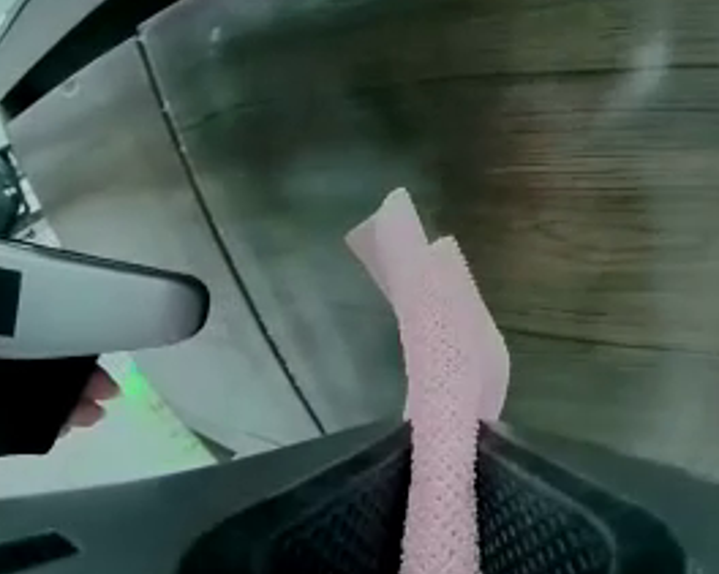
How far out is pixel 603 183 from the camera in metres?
0.137

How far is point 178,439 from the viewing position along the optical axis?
82.8 cm

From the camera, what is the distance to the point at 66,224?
0.475m

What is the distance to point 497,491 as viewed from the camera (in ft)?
0.268

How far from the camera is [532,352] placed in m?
0.210

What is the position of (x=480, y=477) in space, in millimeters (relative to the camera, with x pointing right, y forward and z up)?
(25, 87, -43)

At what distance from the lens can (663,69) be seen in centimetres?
10.1

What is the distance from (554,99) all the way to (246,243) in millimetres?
222

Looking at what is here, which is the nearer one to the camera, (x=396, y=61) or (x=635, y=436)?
(x=396, y=61)

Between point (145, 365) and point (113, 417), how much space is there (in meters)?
0.290

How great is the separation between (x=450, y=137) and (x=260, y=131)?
0.112 metres

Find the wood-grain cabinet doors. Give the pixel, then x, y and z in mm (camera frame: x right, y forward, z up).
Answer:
[660, 150], at (107, 117, 47)

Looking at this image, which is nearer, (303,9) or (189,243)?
(303,9)

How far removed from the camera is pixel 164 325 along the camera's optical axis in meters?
0.145

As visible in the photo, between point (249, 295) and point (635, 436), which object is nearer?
point (635, 436)

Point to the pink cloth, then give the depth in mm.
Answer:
(434, 450), 91 mm

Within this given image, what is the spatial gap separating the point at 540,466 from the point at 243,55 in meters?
0.215

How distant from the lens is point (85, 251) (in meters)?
0.484

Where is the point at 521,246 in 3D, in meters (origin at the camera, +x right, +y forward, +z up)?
(0.072, 0.174, 0.017)
